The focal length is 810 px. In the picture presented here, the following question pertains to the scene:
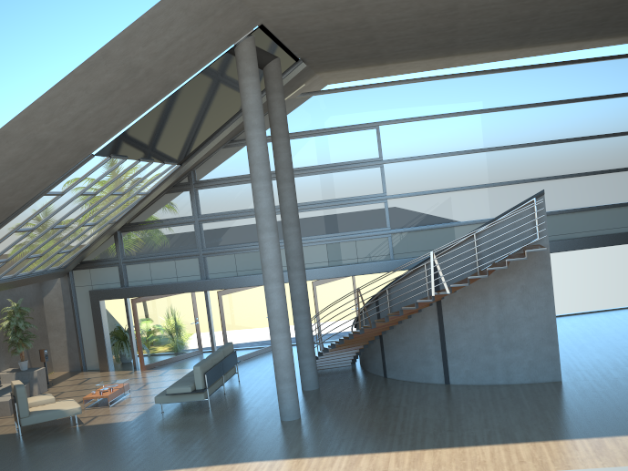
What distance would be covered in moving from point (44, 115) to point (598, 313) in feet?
52.7

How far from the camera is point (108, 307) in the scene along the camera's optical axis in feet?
137

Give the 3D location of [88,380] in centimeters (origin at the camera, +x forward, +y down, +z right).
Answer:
(2123, 382, -594)

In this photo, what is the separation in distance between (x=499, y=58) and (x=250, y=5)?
33.4 feet

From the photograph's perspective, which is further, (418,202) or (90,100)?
(418,202)

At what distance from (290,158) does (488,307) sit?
5.06m

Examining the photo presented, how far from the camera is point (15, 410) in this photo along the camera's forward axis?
16.0 metres

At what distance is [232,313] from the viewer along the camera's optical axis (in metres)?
21.2

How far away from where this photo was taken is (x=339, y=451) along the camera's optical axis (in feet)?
40.7

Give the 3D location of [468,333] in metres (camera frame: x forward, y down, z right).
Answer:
(15.61, 1.91, 3.02)

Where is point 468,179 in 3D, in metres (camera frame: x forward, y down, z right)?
(20.49, -1.40, 3.92)

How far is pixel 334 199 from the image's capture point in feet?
67.8

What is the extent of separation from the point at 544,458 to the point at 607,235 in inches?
420

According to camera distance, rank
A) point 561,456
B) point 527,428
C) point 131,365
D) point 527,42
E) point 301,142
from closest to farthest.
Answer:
1. point 561,456
2. point 527,428
3. point 527,42
4. point 301,142
5. point 131,365

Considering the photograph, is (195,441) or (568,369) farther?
(568,369)

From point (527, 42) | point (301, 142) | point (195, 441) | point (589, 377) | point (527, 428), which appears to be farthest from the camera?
point (301, 142)

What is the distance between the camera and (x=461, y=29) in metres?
17.0

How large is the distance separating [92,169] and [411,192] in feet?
27.1

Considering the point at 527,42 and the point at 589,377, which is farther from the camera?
the point at 527,42

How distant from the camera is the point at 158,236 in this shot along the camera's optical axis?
71.3ft

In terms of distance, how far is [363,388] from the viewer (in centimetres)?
1650

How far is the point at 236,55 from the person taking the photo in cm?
1450

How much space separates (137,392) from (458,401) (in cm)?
807
